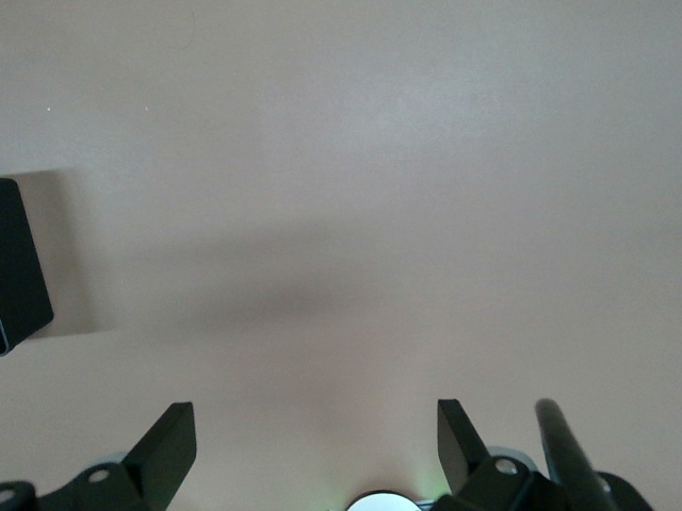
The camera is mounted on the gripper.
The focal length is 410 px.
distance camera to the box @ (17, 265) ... 575 mm.
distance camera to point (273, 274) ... 621 mm.
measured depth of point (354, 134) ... 574 mm.
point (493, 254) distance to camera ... 609 mm.
